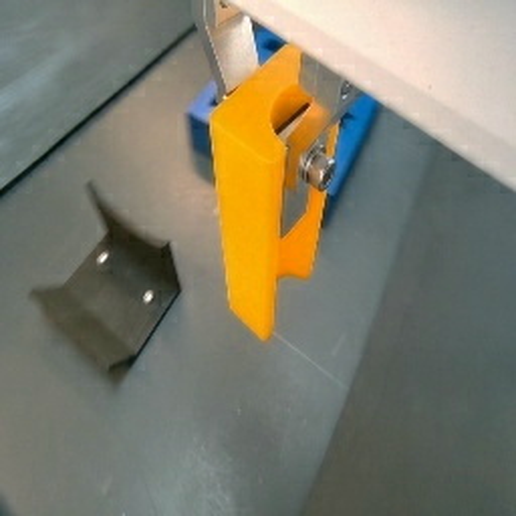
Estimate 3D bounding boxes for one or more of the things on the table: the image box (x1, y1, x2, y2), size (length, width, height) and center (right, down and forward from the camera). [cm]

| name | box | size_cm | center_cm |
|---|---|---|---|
| black metal bracket | [32, 185, 181, 369] | [12.0, 10.6, 5.7] | [-16.9, 2.5, 34.6] |

